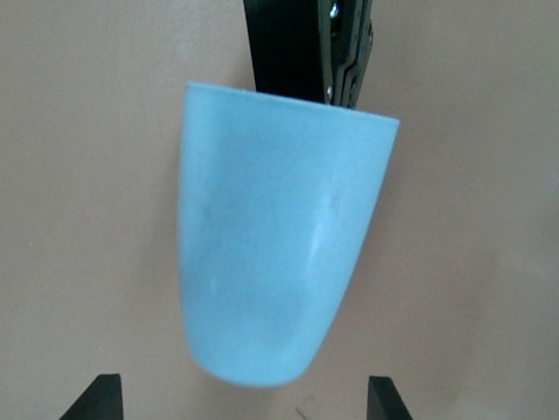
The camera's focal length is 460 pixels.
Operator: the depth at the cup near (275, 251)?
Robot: I'd say 16.1 centimetres.
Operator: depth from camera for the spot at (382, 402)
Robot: The spot at (382, 402) sits about 13.1 centimetres away.
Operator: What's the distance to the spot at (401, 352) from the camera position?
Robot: About 50.6 centimetres.
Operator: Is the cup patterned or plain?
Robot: The cup is plain, with no printed pattern.
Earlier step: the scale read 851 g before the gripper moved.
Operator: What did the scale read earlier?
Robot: The scale read 851 g.
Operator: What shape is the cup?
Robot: Tapered, with a rounded narrow end
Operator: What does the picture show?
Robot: A light blue cup lies in front of a plain beige-grey surface, with a black mechanical part at its wide end and dark gripper tips at the bottom edge.
